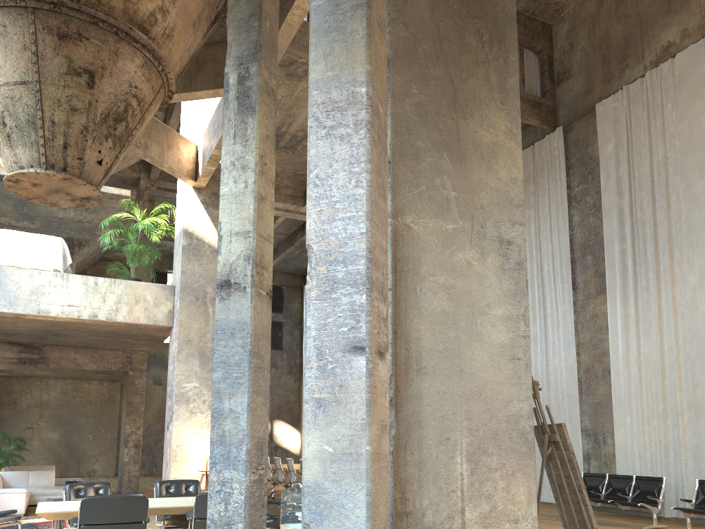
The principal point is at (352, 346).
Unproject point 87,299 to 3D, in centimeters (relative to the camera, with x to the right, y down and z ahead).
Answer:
(-425, -75, 970)

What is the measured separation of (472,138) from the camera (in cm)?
415

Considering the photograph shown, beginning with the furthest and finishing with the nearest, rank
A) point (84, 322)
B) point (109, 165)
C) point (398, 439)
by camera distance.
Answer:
point (84, 322), point (109, 165), point (398, 439)

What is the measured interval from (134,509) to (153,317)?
15.9 ft

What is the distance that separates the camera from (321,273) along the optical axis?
9.26 ft

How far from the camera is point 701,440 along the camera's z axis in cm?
1049

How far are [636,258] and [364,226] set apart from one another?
1085cm

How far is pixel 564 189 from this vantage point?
13.9m

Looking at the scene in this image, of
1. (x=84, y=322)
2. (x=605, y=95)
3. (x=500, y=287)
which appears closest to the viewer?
(x=500, y=287)

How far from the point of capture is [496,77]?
4329 mm

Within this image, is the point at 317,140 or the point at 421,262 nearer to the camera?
the point at 317,140

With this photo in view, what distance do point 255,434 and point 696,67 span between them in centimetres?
1127

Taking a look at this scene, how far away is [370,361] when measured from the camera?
106 inches

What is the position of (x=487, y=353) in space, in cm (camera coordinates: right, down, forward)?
(88, 4, 395)

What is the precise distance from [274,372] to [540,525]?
19172 mm

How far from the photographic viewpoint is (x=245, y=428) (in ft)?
14.1

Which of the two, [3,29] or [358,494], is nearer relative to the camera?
[358,494]

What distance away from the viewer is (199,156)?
10.1 meters

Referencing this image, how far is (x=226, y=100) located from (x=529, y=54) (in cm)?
1260

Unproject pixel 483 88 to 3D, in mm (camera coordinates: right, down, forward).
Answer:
(923, -1814, 4258)

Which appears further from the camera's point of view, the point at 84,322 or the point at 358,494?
the point at 84,322

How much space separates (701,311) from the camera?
10.6 metres

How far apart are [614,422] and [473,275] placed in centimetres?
952
